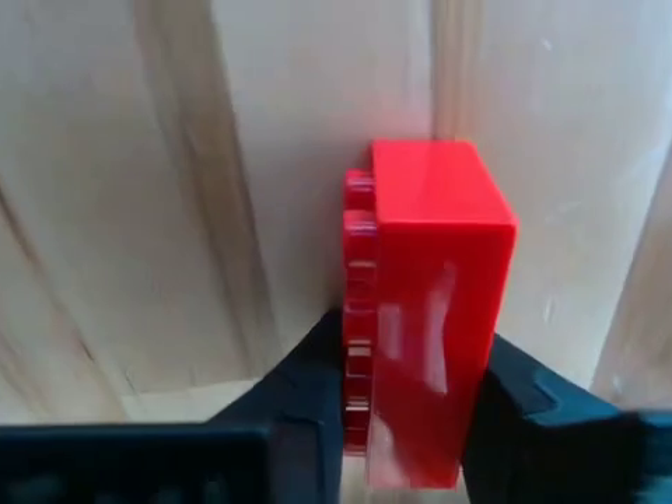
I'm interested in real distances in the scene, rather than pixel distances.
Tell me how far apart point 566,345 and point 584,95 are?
0.07 metres

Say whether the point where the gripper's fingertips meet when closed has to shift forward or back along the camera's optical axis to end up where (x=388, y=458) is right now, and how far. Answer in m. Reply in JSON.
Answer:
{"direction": "back", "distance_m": 0.024}

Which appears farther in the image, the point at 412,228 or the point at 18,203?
the point at 18,203

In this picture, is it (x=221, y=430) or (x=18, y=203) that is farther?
(x=18, y=203)

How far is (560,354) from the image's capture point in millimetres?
129

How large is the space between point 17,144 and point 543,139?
100 mm

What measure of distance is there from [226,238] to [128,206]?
0.02m

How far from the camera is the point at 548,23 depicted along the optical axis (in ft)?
0.26

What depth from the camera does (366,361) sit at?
2.99 inches

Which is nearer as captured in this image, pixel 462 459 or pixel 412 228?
pixel 412 228

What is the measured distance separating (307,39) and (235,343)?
7.2 centimetres

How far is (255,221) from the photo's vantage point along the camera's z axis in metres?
0.10

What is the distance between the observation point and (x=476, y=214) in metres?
0.06

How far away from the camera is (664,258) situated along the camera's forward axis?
0.368 ft

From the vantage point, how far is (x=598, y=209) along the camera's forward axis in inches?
4.01

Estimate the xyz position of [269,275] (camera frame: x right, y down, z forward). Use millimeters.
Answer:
(-15, 5, 103)

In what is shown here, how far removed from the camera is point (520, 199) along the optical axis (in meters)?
0.10

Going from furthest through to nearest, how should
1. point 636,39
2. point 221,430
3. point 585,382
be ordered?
point 585,382, point 636,39, point 221,430

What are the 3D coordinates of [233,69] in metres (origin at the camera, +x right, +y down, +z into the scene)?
(-0.018, -0.032, 0.079)

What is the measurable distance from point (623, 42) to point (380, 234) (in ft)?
0.21

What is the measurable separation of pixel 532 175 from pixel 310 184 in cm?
4.8

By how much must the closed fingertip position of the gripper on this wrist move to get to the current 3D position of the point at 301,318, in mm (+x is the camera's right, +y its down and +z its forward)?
(-22, -2, 3)

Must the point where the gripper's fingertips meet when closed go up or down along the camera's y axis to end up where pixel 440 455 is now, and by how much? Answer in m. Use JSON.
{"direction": "down", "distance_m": 0.019}

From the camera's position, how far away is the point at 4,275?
0.10m

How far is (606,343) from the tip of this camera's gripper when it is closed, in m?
0.07

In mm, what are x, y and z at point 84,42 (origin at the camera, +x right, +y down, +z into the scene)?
(-41, -34, 74)

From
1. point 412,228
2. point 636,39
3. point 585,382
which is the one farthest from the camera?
point 585,382
